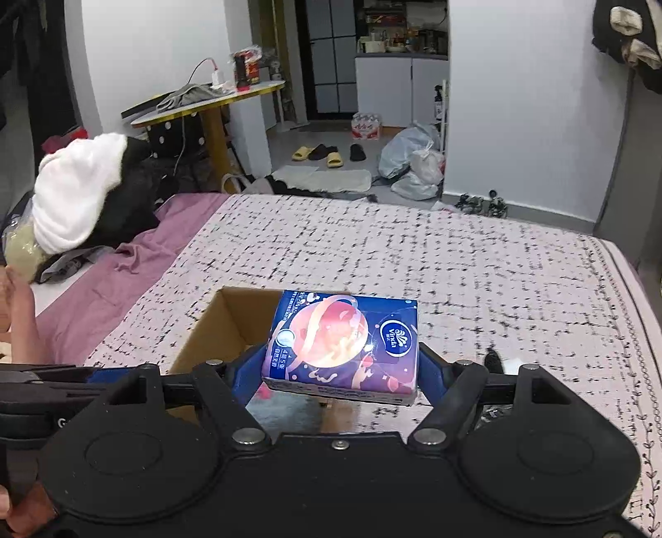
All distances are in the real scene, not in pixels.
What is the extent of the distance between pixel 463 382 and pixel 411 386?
36 mm

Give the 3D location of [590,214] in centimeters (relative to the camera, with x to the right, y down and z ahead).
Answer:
(135.6, -31.7, 124.3)

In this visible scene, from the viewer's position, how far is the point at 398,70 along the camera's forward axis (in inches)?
84.01

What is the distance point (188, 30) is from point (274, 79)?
155.8cm

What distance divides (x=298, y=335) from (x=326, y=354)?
0.63 inches

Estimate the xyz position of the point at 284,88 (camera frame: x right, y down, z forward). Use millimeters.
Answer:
(-586, -1934, 2786)

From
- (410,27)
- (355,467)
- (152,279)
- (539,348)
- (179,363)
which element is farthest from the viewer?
(410,27)

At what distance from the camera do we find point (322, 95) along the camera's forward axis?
116.34 inches

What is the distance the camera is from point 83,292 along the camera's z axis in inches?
19.88

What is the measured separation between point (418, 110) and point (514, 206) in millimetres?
1422

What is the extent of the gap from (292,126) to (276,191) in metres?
2.02

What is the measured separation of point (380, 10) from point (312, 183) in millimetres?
2030

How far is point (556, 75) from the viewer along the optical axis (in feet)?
2.98

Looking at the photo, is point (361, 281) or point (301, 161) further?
point (301, 161)

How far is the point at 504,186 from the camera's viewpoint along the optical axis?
54.11 inches

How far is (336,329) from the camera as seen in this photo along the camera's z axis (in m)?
0.13

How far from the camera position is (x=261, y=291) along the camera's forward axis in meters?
0.32

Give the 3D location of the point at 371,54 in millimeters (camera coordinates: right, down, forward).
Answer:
(262, -1830, 2101)

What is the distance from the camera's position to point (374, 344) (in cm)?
12.6

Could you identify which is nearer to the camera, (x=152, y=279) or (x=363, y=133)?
(x=152, y=279)

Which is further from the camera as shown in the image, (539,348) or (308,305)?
(539,348)

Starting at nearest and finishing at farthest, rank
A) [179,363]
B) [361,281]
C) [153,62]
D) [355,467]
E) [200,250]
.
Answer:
1. [355,467]
2. [179,363]
3. [361,281]
4. [200,250]
5. [153,62]

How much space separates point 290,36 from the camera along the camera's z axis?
8.244ft
